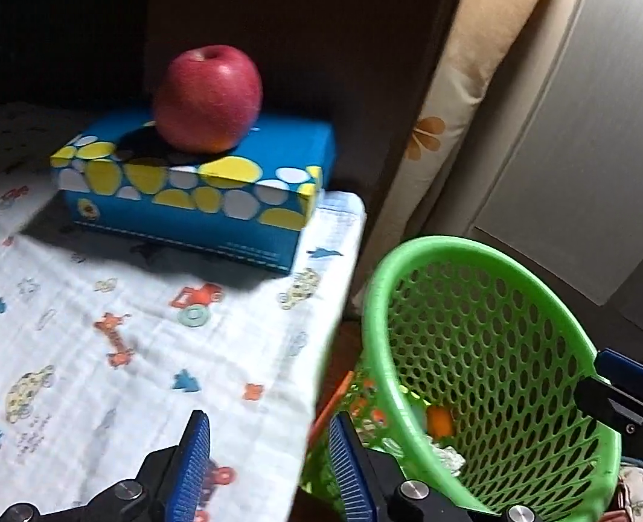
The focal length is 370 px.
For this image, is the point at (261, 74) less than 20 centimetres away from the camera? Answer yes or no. No
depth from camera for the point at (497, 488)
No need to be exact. 32 centimetres
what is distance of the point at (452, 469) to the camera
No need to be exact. 37 centimetres
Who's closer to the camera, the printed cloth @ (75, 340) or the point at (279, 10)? The printed cloth @ (75, 340)
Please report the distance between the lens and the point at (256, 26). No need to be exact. 32 centimetres
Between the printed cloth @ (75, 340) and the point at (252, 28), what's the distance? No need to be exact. 33 centimetres
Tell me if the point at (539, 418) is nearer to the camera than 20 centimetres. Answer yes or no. No
